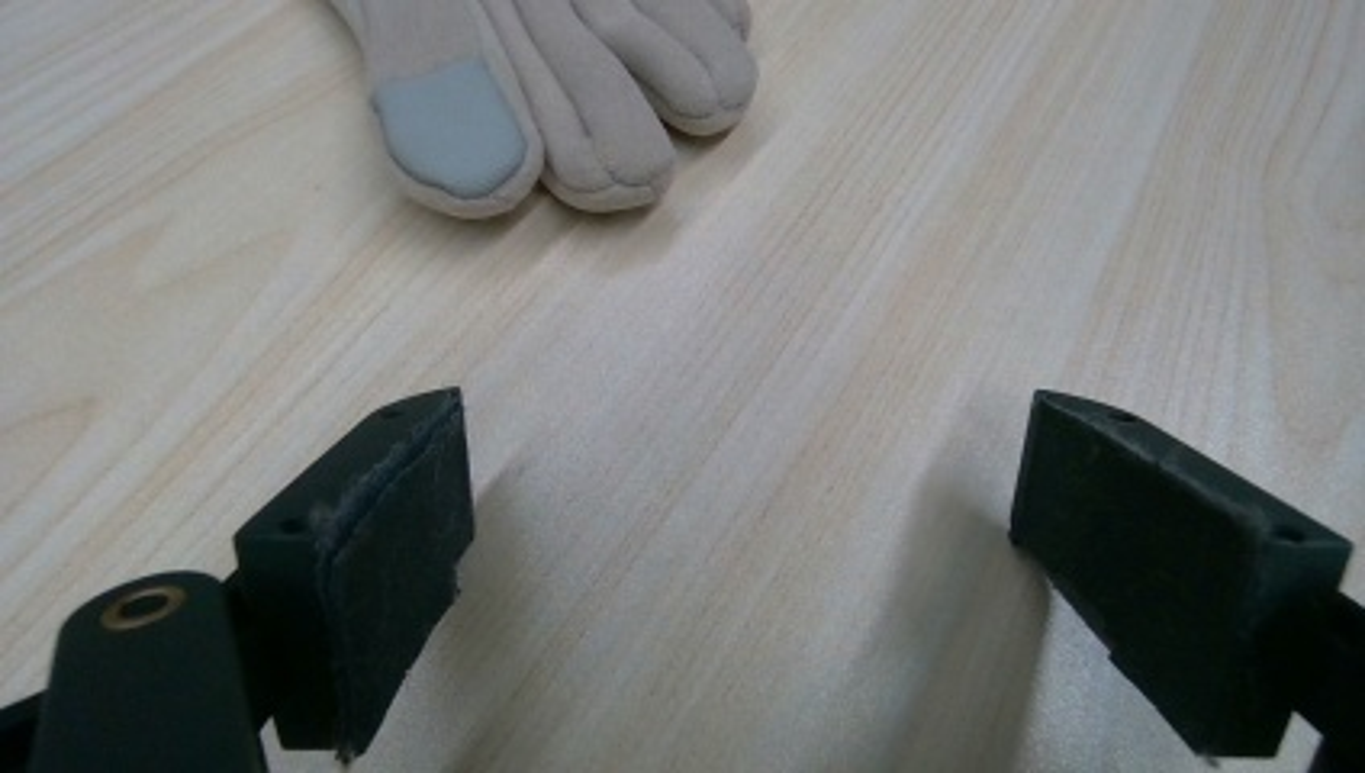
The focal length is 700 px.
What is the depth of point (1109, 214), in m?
0.13
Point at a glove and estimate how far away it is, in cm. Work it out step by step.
Pixel: (523, 88)
Opposite edges: (375, 109), (742, 109)
Apparent span = 742 − 375 = 367 px
Actual span ≈ 6.6 cm
Distance from the camera = focal length × actual span ÷ apparent span = 700 × 6.6 ÷ 367 = 12.6 cm
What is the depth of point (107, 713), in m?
0.05
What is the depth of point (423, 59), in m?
0.12
